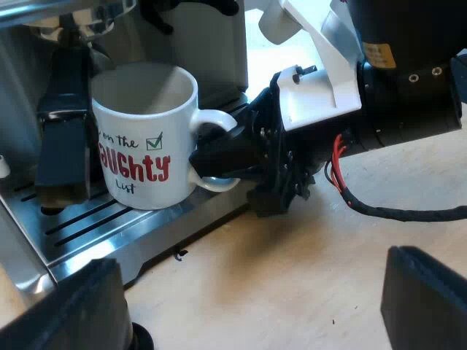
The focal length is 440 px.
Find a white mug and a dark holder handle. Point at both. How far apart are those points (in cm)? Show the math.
White mug: pixel (146, 138), depth ≈ 31.4 cm
Dark holder handle: pixel (61, 138), depth ≈ 20.7 cm
Offset in the image plane ≈ 2.0 cm
Depth offset = 31.4 - 20.7 = 10.7 cm
Distance = sqrt(offset in the image plane^2 + depth offset^2) = sqrt(2.0^2 + 10.7^2) = 10.9 cm
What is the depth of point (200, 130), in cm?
33.8
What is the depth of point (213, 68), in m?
0.481
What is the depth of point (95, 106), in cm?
30.7
